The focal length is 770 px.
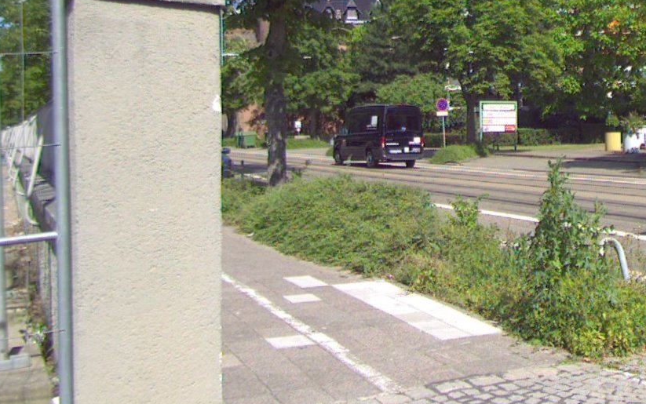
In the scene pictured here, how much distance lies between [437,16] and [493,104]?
71.2 ft

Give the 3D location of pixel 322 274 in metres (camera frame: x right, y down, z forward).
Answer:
(0.02, 0.73, 8.40)

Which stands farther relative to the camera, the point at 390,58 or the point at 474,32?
the point at 390,58

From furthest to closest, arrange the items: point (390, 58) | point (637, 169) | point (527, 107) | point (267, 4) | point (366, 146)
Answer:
point (390, 58) → point (527, 107) → point (366, 146) → point (637, 169) → point (267, 4)

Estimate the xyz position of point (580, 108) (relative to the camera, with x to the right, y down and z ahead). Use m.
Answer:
(16.32, -5.66, 47.24)

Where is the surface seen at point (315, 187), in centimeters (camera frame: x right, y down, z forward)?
(-7, -20, 1106)

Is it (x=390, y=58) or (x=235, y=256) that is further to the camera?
(x=390, y=58)

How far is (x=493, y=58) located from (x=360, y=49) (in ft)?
89.3

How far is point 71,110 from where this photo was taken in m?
2.74

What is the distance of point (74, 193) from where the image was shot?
9.12 feet

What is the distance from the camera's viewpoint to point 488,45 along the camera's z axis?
118 ft

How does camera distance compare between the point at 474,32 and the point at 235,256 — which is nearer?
the point at 235,256

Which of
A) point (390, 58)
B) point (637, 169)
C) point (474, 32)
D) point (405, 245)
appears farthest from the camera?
point (390, 58)

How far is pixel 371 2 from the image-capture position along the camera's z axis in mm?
63872

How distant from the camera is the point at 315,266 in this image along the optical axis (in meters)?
8.94

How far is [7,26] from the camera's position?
27226 mm

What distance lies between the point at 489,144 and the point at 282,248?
35085mm

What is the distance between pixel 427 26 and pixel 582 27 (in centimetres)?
1368

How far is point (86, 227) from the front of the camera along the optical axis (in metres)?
2.81

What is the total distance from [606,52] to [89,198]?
4659 cm

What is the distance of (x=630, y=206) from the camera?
13264 millimetres

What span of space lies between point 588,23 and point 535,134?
810 centimetres

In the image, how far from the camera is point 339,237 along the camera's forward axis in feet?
31.1
